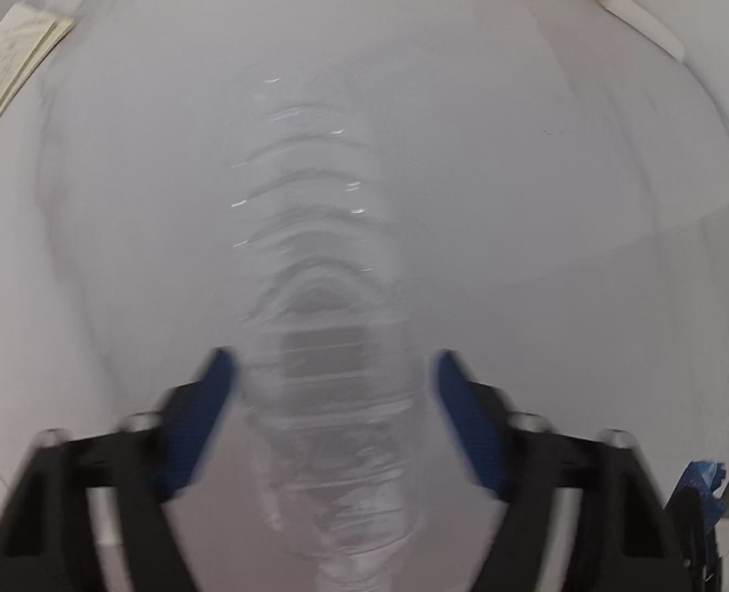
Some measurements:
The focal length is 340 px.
which is nearer, the spot at (152, 282) or the spot at (464, 4) spot at (152, 282)
How far does the camera sit from the spot at (217, 345)? (in cm) 14.4
Please estimate how far the spot at (152, 282) lies from the spot at (405, 332). (in cm) 12.5
What's the range from the camera to the spot at (195, 137)? (in cm) 15.2
